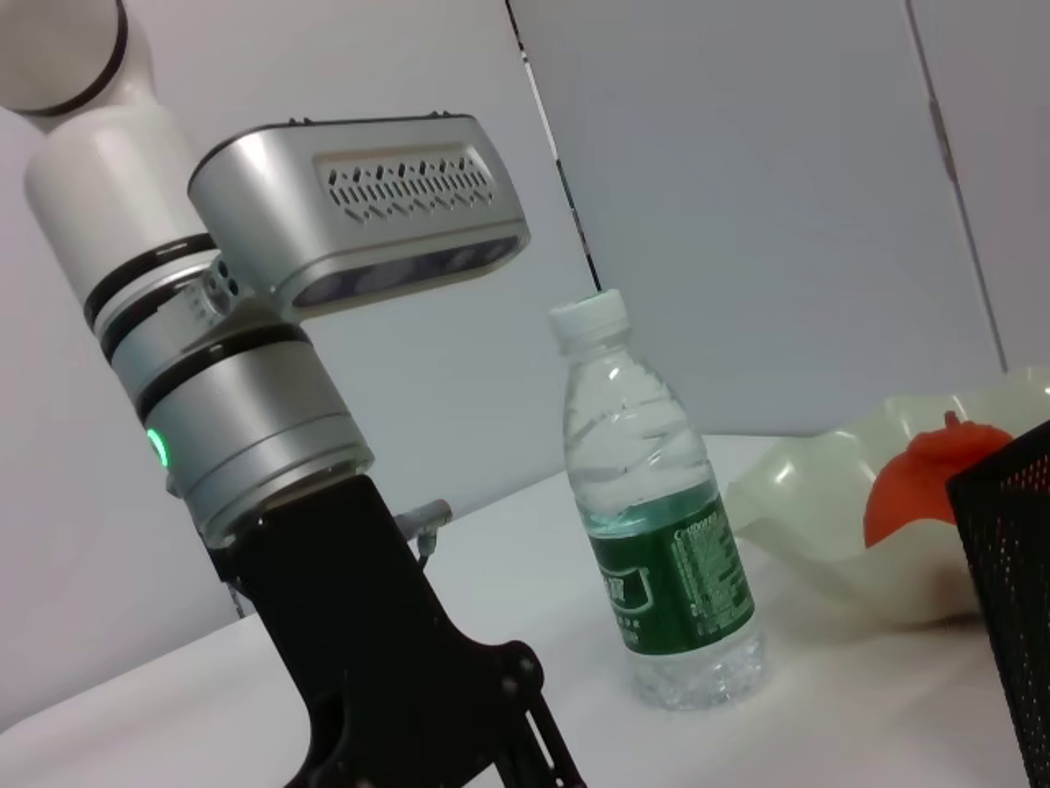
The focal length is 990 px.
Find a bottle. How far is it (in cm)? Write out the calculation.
Position in the image: (643, 483)
Edge pixels: (585, 299), (713, 703)
Span in pixels = sqrt((713 - 585)**2 + (703 - 299)**2) = 424 px
Actual span ~ 18.0 cm
Depth = focal length * actual span / span in pixels = 990 * 18.0 / 424 = 42.0 cm
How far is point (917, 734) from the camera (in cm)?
36.6
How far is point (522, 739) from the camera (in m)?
0.291
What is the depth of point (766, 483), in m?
0.540
